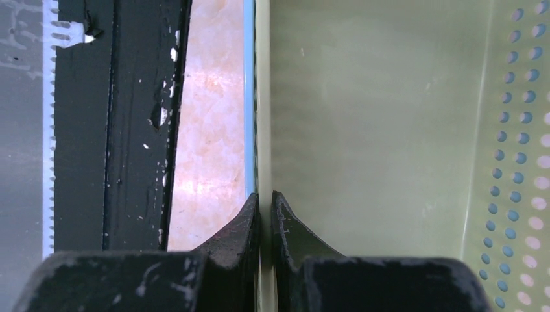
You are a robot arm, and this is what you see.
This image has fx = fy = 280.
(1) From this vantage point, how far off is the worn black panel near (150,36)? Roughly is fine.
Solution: It's 26 centimeters away.
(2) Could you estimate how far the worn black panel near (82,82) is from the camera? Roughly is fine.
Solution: Looks like 27 centimeters.
